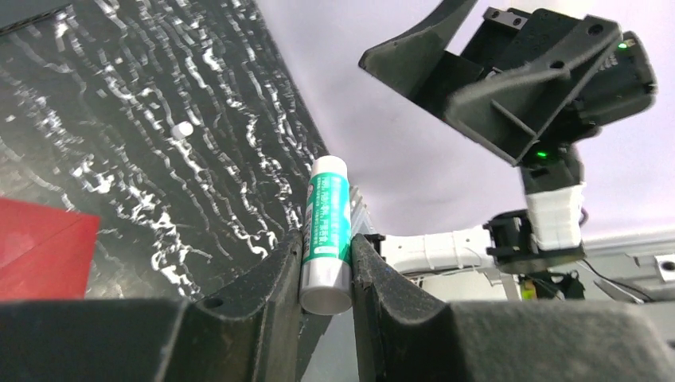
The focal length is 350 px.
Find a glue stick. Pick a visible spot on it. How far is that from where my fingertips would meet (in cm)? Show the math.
Where the fingertips would meet: pixel (325, 235), depth ≈ 14.9 cm
Glue stick: pixel (326, 258), depth ≈ 12.2 cm
Forward = object depth - fingertip depth = 12.2 - 14.9 = -2.7 cm
Right of the fingertips ≈ 0.1 cm
Down from the fingertips ≈ 0.5 cm
Distance = √(forward² + right² + down²) = √((-2.7)² + 0.1² + 0.5²) = 2.7 cm
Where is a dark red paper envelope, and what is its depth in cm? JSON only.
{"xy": [48, 235], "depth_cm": 33.4}
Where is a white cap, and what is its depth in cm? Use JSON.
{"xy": [184, 129], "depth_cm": 50.1}
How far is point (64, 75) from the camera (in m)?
0.384
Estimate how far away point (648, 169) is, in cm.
69.2
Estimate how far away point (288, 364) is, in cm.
10.0
